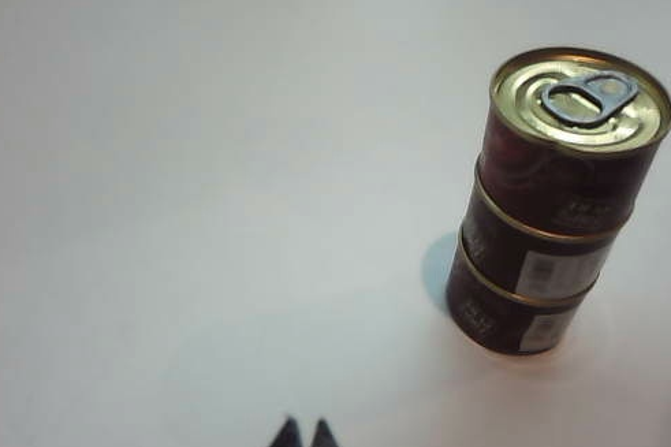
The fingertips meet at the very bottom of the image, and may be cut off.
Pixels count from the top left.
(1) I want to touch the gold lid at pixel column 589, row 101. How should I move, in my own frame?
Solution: 7.7 centimeters to the right, 1.2 centimeters up and 11.8 centimeters forward
